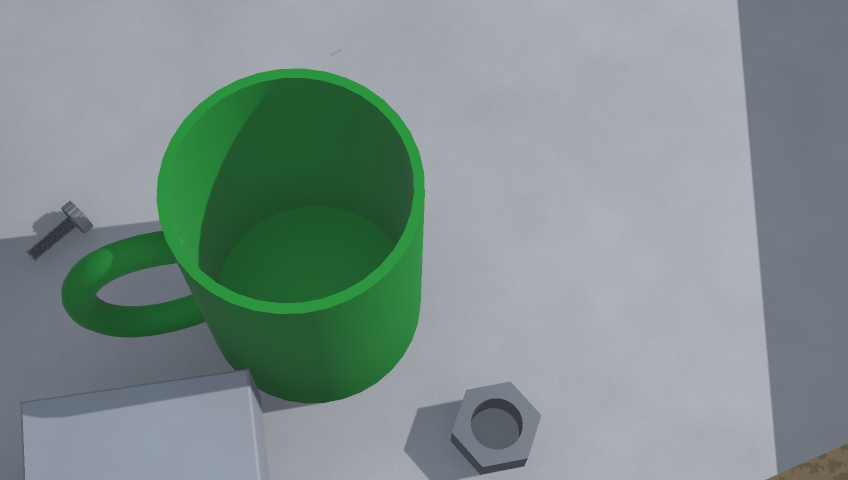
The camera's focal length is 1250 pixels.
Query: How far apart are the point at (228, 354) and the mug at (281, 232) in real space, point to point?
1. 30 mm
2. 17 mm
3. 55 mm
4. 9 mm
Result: 3
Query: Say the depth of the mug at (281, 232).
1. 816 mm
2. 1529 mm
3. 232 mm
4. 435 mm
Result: 4
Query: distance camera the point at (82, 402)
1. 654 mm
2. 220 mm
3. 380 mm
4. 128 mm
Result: 3
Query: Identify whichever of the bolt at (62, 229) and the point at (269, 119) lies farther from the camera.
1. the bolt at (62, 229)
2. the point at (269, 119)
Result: 1
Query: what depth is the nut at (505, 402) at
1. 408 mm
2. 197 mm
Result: 1
